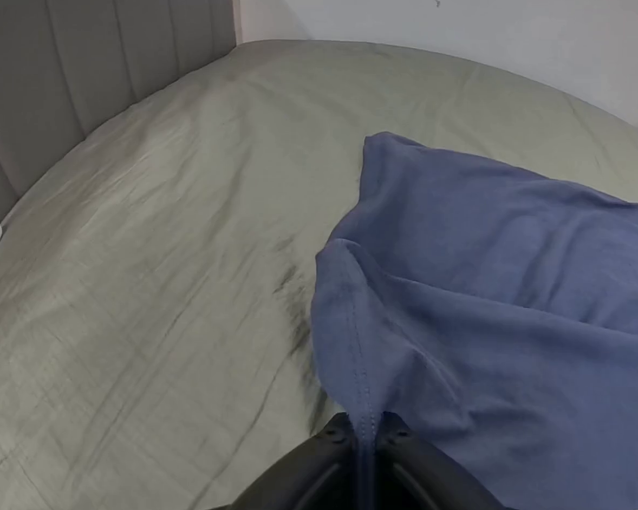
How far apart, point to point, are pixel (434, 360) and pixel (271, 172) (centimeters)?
~22.8 cm

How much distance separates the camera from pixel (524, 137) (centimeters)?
~37.0 cm

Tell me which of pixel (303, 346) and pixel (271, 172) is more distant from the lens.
Pixel (271, 172)

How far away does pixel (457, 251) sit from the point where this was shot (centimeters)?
~21.8 cm

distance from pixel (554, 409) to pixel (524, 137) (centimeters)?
~39.7 cm

